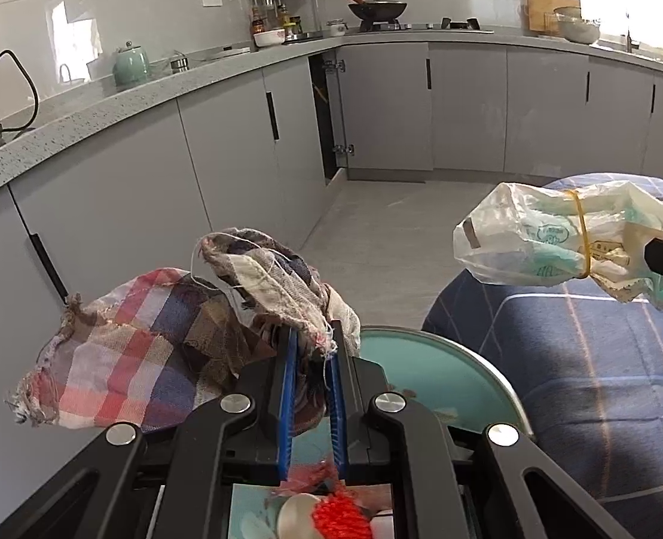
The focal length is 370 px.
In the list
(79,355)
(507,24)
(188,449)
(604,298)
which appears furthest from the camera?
(507,24)

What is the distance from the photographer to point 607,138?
1.418 m

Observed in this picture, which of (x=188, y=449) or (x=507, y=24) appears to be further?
(x=507, y=24)

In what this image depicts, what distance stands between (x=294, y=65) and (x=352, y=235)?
2.402 feet

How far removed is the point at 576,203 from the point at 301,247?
127.9 cm

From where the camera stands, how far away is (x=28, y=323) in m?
0.384

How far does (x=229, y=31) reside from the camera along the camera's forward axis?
5.257ft

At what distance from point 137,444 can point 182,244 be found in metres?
0.715

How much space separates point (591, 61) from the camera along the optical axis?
1225mm

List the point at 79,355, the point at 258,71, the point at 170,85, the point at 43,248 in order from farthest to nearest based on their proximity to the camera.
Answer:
1. the point at 258,71
2. the point at 170,85
3. the point at 43,248
4. the point at 79,355

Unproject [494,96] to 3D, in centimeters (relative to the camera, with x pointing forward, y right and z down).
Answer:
(151.4, 79.8, -81.0)

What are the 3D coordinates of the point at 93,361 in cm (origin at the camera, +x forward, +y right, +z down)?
(9.9, -7.6, 3.1)

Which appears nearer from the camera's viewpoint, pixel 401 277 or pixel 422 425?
pixel 422 425

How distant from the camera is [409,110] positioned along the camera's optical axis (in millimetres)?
1676

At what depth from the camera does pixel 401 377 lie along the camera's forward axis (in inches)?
12.43

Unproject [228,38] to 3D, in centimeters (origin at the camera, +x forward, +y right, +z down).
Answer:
(160.0, -52.9, -119.9)

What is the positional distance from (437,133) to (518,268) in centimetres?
175.8

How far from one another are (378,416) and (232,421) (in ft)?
0.101

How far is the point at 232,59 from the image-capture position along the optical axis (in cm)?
74.9

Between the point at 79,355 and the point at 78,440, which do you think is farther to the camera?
the point at 78,440

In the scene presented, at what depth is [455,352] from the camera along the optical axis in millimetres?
268

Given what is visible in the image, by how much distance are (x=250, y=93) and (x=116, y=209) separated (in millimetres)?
538

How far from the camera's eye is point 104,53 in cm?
94.7
